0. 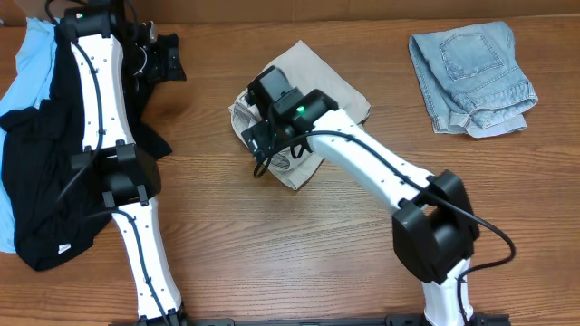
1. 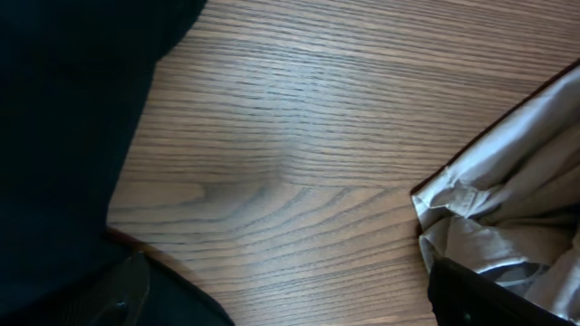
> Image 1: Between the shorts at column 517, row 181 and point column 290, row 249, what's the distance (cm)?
A straight line from the shorts at column 517, row 181 to point column 290, row 249 would be 18.2cm long.
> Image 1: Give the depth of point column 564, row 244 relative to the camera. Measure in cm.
Point column 564, row 244 is at a depth of 18.7cm.
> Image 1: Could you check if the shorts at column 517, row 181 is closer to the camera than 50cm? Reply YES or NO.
YES
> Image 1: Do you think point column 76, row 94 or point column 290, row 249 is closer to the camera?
Between point column 76, row 94 and point column 290, row 249, the lens is nearest to point column 76, row 94.
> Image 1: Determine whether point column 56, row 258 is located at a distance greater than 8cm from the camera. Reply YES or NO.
YES
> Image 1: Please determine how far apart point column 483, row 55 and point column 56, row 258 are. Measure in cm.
A string stretched from point column 483, row 55 to point column 56, row 258 would measure 31.1cm.
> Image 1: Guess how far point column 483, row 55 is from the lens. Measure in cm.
The z-distance from the camera to point column 483, row 55 is 21.5cm.
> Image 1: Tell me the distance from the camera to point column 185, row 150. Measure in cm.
The photo places point column 185, row 150 at a depth of 18.3cm.
